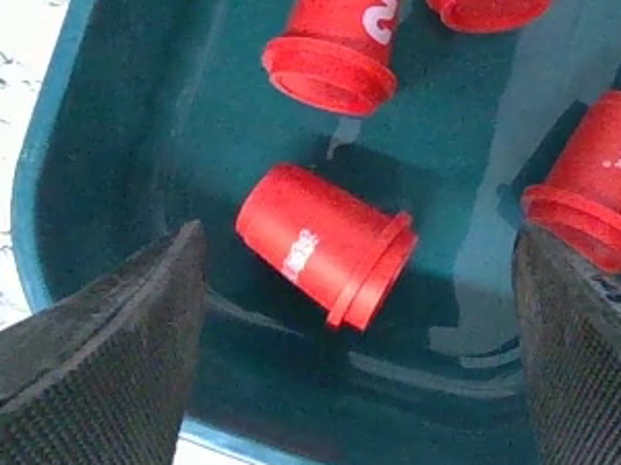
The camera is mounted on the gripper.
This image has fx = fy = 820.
The range from the camera to the point at x=551, y=385 is 11.6 cm.
The camera sees the storage basket at x=121, y=5 at a depth of 19.0 cm.
Between the point at x=137, y=77 and the point at x=158, y=418, the one closer to the camera is the point at x=158, y=418.
